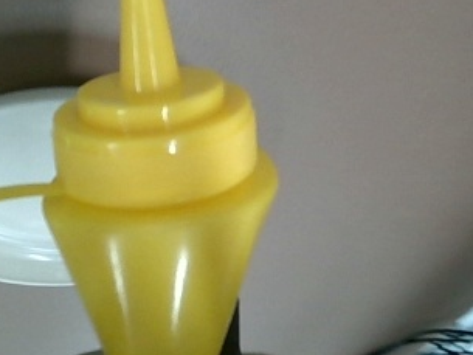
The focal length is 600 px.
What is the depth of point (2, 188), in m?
0.368
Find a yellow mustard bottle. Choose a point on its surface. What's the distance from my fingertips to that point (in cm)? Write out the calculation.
Where the fingertips would meet: at (192, 331), depth ≈ 16.4 cm
Yellow mustard bottle: at (157, 211), depth ≈ 10.4 cm
Forward = object depth - fingertip depth = 10.4 - 16.4 = -6.0 cm
Right of the fingertips ≈ -0.2 cm
Down from the fingertips ≈ -4.3 cm
Total distance = sqrt(forward^2 + right^2 + down^2) = sqrt((-6.0)^2 + (-0.2)^2 + (-4.3)^2) = 7.4 cm
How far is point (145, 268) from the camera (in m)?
0.103
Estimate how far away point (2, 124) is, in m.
0.328
